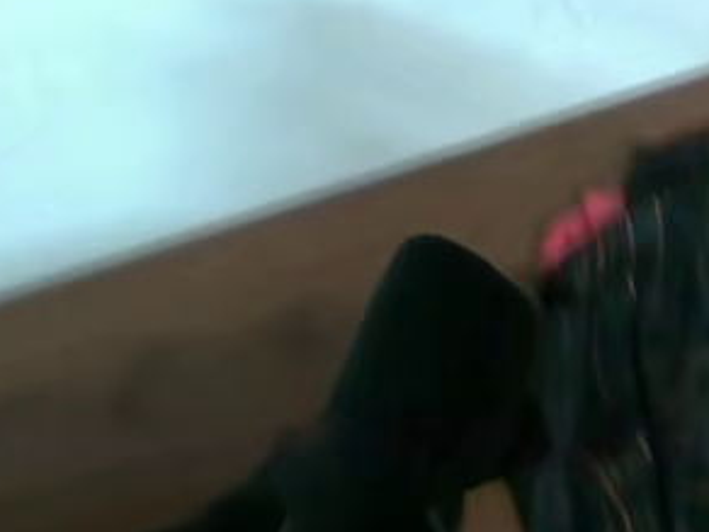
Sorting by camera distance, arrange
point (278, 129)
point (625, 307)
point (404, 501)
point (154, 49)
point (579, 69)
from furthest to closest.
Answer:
point (579, 69) > point (278, 129) > point (625, 307) > point (154, 49) > point (404, 501)

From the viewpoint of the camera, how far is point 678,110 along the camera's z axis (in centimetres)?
46.7

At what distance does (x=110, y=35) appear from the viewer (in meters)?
0.332

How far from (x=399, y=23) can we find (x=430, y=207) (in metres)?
0.113

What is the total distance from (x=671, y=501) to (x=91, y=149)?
307 millimetres

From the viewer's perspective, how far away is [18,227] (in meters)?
0.402

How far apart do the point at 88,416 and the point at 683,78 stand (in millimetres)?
394

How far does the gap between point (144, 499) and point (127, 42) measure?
0.694 feet

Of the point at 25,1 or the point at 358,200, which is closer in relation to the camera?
the point at 25,1

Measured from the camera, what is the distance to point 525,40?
0.411m

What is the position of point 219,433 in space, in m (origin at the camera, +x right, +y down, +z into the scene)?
(-0.067, 0.083, 0.391)

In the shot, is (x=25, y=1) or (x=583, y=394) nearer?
(x=25, y=1)

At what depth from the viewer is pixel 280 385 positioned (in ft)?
1.318

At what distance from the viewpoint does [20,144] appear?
0.362m

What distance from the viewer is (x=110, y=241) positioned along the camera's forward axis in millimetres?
433

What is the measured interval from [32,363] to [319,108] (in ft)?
0.671

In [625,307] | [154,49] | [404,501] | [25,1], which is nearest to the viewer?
[404,501]

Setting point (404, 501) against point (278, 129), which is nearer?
point (404, 501)

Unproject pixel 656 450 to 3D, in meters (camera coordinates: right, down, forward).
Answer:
(0.132, 0.080, 0.343)

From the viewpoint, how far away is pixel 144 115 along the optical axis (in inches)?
14.64

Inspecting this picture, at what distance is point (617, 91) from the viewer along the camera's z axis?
46.7 centimetres

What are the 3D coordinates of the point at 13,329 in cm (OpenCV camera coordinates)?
(-18.8, 3.5, 43.5)

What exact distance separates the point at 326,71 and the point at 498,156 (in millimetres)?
129
